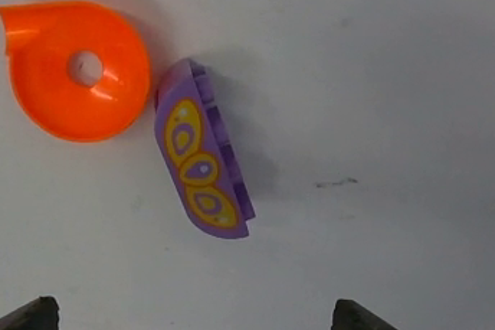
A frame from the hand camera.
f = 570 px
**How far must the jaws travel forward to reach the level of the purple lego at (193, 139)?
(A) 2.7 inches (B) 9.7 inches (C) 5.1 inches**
A

